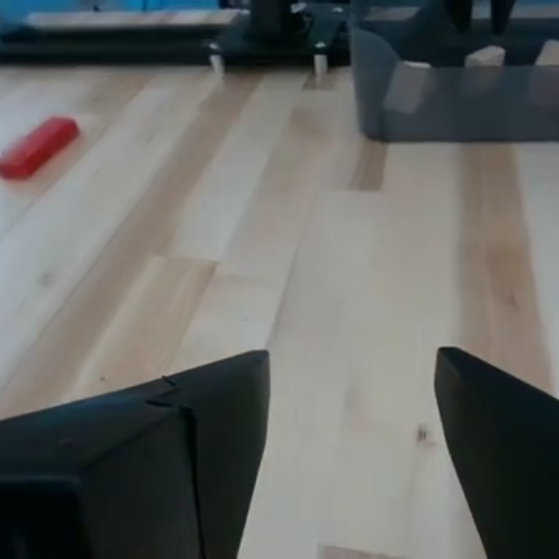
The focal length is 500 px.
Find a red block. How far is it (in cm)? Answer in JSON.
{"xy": [22, 160], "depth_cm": 38.4}
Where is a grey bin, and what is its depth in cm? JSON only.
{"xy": [429, 100], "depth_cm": 35.8}
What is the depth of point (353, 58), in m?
0.359
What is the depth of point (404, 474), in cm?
20.0
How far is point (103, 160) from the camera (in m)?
0.398
